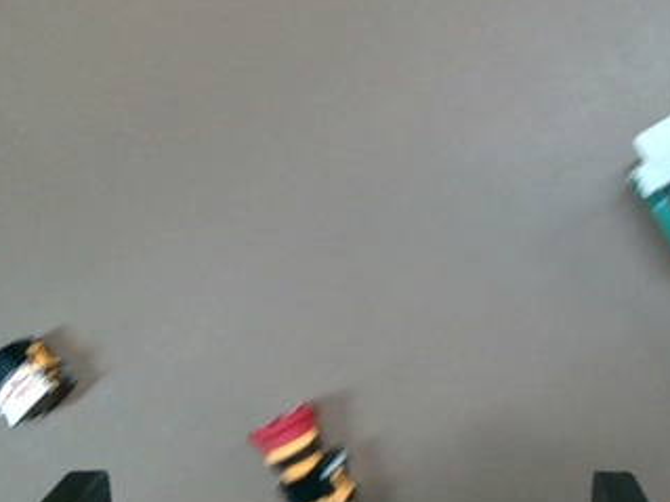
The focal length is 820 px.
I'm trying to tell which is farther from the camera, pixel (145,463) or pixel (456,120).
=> Pixel (145,463).
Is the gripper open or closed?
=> Open
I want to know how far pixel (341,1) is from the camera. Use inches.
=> 18.5 inches.
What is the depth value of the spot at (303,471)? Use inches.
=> 18.0 inches.
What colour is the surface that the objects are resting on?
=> Greyish brown
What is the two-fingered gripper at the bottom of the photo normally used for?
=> It is used for grasping and picking up objects.
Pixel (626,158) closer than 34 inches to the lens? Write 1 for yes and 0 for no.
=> 1
